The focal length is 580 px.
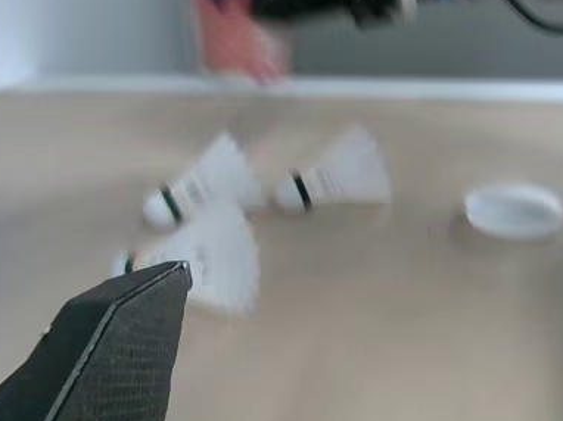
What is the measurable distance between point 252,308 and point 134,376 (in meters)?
0.235

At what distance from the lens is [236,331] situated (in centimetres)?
29.4

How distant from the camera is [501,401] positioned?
0.232 meters

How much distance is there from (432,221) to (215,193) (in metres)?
0.149

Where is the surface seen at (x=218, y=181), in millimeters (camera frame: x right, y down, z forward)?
(-42, -19, 407)

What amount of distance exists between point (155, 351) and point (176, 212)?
12.53 inches

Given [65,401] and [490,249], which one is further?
[490,249]

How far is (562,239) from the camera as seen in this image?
1.138ft

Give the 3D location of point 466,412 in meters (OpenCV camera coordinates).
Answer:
(0.077, 0.084, 0.230)

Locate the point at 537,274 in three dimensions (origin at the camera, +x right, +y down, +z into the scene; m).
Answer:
(0.147, 0.037, 0.315)

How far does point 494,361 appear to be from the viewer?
255mm

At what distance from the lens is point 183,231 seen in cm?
33.0

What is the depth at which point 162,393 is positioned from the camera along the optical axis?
8.7 centimetres

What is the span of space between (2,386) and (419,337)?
23.4cm

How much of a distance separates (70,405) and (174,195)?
34.0 cm

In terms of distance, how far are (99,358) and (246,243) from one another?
0.269 metres

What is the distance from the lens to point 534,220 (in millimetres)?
367

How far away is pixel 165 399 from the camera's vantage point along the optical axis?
90mm

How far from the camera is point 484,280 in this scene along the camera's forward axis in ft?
1.036
